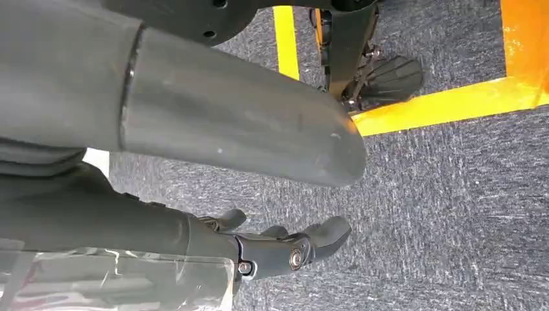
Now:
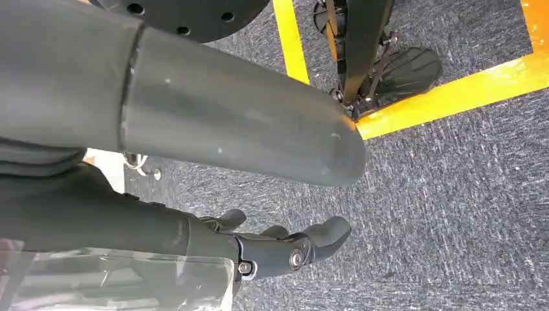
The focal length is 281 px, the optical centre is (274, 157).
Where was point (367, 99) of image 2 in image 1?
[350, 101]
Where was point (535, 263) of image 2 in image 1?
[479, 268]
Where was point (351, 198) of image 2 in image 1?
[327, 193]
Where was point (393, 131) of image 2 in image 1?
[372, 134]
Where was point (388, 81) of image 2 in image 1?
[372, 86]
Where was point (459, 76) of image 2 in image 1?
[438, 90]
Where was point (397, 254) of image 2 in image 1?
[362, 249]
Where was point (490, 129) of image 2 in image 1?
[459, 143]
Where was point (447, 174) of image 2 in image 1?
[416, 181]
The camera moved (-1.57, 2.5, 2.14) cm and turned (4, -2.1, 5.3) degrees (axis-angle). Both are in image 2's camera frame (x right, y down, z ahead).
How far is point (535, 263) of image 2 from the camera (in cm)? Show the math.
Match in image 1: (479, 268)
Lens distortion: small
Corrected for the turn = (479, 268) rotated by (-4, 2.1, -5.3) degrees = (513, 274)
Parallax in x = 513 - 535 = -22 px
Pixels from centre = 513 - 274 = 239 px
Depth = (focal length * move right - pixels from centre * move ahead) / parallax = (281 * (-1.57) - 239 * 2.14) / (-22) = (-441.17 - 511.46) / (-22) = -952.63 / (-22) = 43.3 cm
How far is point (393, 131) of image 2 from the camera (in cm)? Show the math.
Match in image 1: (372, 134)
Lens distortion: small
Corrected for the turn = (372, 134) rotated by (-4, 2.1, -5.3) degrees = (382, 144)
Parallax in y = 144 - 131 = 13 px
Pixels from centre = 144 - 157 = -13 px
Depth = (focal length * move down - pixels from centre * move ahead) / parallax = (281 * 2.5 - (-13) * 2.14) / 13 = (702.5 - (-27.82)) / 13 = 730.32 / 13 = 56.2 cm
